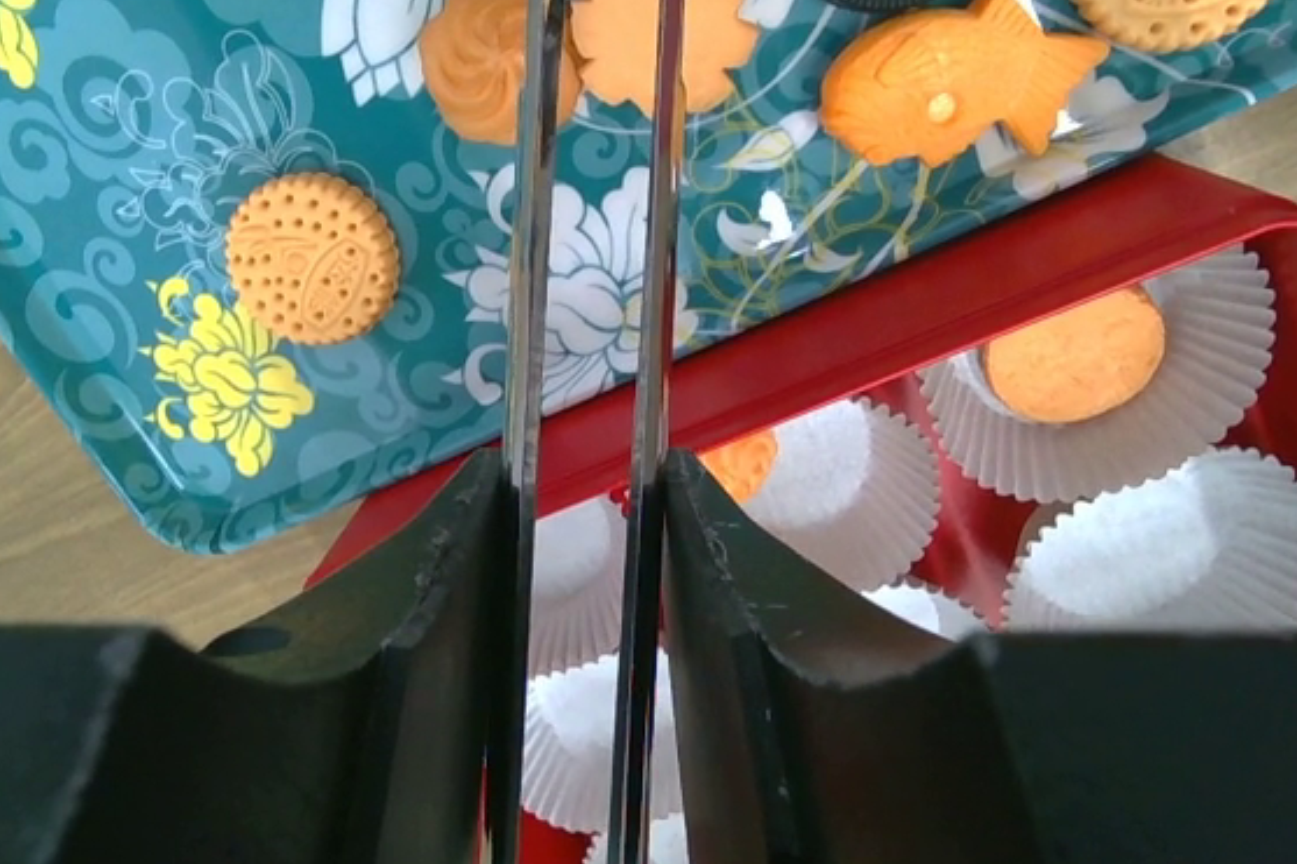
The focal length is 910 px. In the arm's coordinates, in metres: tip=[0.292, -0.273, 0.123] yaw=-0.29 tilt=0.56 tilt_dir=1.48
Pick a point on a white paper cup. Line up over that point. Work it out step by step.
White paper cup: pixel (1214, 301)
Going straight down, the gripper lands at: (636, 298)
Gap right in the image ≈ 0.139 m
Gap up in the image ≈ 0.007 m
Image right, in the arm's axes = (cos(yaw), sin(yaw)) = (cos(-0.29), sin(-0.29)) = (0.958, -0.286)
Image up, in the arm's axes = (-sin(yaw), cos(yaw)) = (0.286, 0.958)
Move = gap right · image right + gap up · image up = 0.139 · (0.958, -0.286) + 0.007 · (0.286, 0.958) = (0.135, -0.033) m
Target = tip + move = (0.292, -0.273) + (0.135, -0.033) = (0.427, -0.306) m
Length of the move = √(0.135² + (-0.033)²) = 0.139 m
Lined up before moving (within 0.02 m)? 0.139 ≥ 0.02, so no
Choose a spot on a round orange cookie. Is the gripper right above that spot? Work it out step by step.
Round orange cookie: pixel (1079, 364)
Going straight down, the gripper lands at: (636, 298)
Gap right in the image ≈ 0.114 m
Gap up in the image ≈ -0.013 m
Image right, in the arm's axes = (cos(yaw), sin(yaw)) = (cos(-0.29), sin(-0.29)) = (0.958, -0.286)
Image up, in the arm's axes = (-sin(yaw), cos(yaw)) = (0.286, 0.958)
Move = gap right · image right + gap up · image up = 0.114 · (0.958, -0.286) + (-0.013) · (0.286, 0.958) = (0.105, -0.045) m
Target = tip + move = (0.292, -0.273) + (0.105, -0.045) = (0.397, -0.318) m
Length of the move = √(0.105² + (-0.045)²) = 0.114 m
Lined up (within 0.02 m)? 0.114 ≥ 0.02, so no
